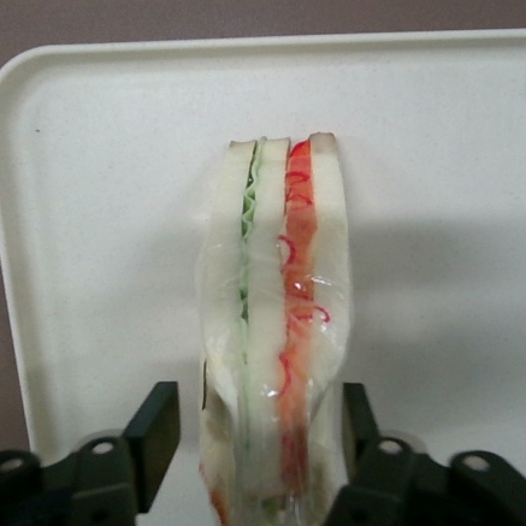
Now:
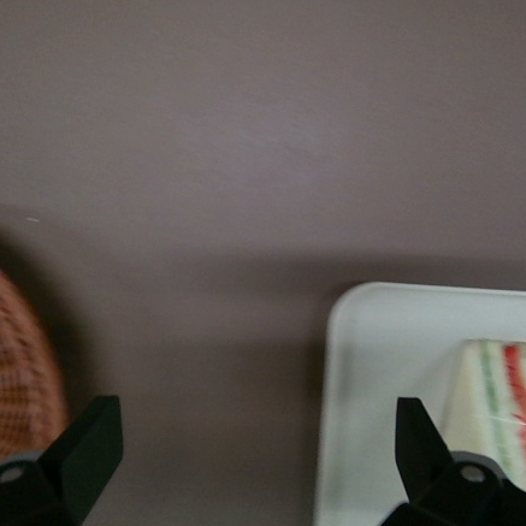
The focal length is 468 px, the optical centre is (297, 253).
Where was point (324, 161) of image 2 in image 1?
out of view
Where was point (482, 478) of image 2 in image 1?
on the gripper
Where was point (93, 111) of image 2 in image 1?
out of view
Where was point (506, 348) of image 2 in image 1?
[294, 145]
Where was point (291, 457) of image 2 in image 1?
out of view
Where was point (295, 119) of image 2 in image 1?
out of view
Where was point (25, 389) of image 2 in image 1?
out of view
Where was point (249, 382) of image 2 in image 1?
out of view
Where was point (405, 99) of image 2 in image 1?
out of view
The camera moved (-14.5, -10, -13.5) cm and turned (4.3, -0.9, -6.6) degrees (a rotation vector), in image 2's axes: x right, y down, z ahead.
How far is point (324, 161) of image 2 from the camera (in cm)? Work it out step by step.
In image 1: out of view, so can't triangulate
Depth ~ 33.2 cm
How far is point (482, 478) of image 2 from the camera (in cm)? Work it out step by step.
In image 1: it moves with the camera, so can't triangulate
Depth ~ 10.1 cm
